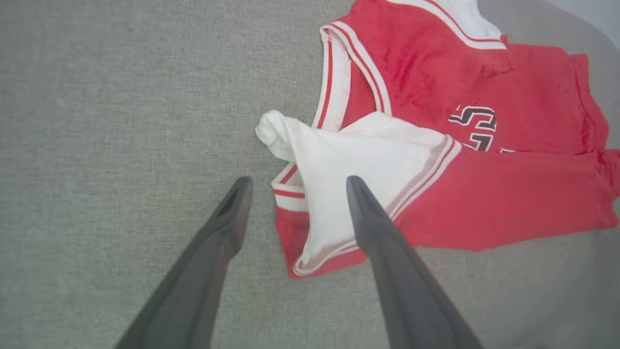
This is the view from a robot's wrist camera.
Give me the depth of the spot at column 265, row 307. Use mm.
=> 167 millimetres
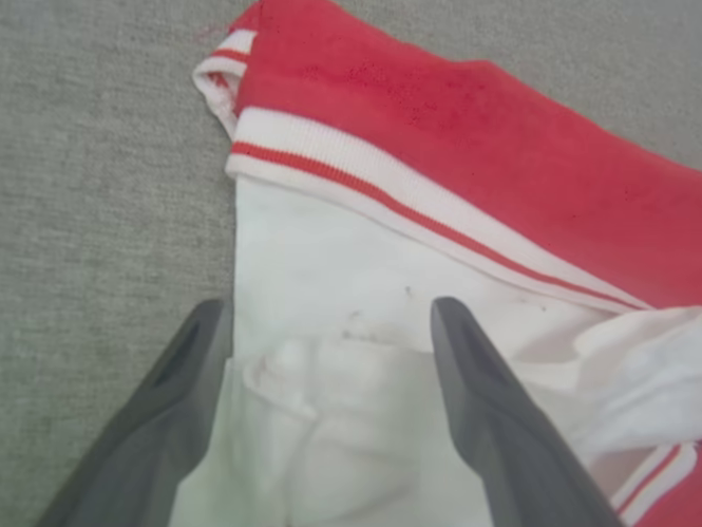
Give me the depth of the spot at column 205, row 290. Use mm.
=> 131 millimetres
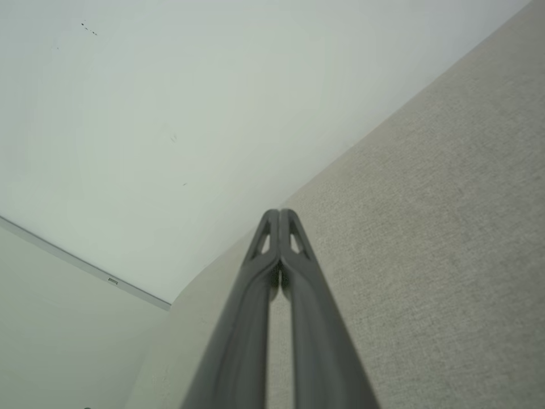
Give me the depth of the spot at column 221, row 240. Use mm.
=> 882 millimetres
